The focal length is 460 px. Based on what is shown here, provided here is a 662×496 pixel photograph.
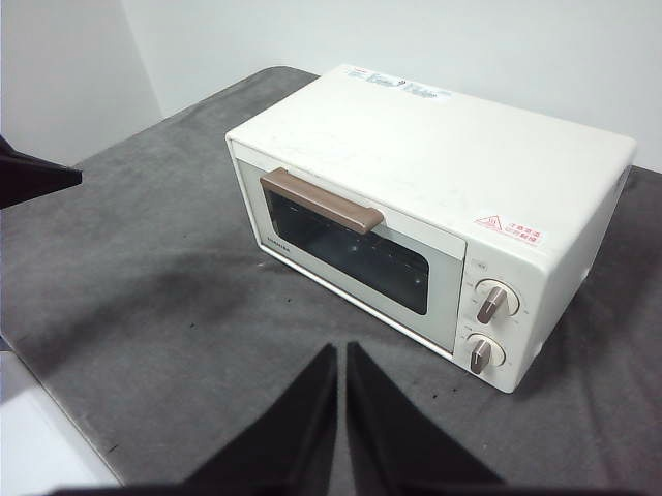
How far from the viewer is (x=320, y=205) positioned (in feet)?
1.41

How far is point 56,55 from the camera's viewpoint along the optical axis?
4.310ft

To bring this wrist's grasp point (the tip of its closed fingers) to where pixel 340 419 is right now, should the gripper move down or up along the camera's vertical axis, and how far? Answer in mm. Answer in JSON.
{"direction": "down", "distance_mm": 147}

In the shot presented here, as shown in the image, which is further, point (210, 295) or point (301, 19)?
point (301, 19)

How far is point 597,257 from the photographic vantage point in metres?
0.60

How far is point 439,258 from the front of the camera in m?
0.40

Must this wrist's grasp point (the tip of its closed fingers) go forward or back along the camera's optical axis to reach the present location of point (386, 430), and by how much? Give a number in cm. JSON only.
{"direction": "back", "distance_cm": 4.4}

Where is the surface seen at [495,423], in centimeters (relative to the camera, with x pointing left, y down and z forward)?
(-15.4, 17.4, 46.1)

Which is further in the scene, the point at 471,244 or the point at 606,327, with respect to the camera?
the point at 606,327

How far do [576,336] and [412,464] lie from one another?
0.52 meters

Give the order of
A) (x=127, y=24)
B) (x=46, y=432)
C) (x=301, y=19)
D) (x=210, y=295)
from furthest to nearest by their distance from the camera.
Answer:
(x=127, y=24) → (x=301, y=19) → (x=210, y=295) → (x=46, y=432)

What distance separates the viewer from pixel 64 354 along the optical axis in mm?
562

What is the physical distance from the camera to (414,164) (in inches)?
17.27

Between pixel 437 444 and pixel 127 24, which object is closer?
pixel 437 444

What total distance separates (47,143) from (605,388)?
153.5 cm

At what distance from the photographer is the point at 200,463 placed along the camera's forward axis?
45.7cm

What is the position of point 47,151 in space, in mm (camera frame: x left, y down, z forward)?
(879, -287, 1410)

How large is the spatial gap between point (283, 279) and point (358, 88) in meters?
0.26

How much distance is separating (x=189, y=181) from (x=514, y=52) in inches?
22.52

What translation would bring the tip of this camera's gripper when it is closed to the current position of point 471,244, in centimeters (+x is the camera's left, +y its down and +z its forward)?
(-10.3, -3.1, 24.4)

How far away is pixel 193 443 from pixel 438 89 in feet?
1.53

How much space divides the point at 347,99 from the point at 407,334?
0.909 feet

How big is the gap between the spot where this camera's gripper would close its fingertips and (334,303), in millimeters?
464

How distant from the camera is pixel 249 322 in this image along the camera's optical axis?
57.5 cm

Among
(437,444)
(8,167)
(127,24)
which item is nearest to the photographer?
(437,444)

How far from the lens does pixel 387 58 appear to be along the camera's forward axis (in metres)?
0.90

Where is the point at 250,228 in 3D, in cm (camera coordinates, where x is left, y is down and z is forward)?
(13.3, -2.7, 70.0)
